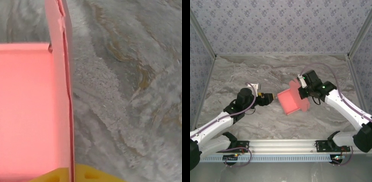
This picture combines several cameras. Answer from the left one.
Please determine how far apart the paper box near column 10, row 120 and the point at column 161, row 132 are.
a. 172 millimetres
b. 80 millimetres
a. 172 millimetres
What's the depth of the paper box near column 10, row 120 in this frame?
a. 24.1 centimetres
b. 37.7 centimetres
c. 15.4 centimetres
a. 24.1 centimetres
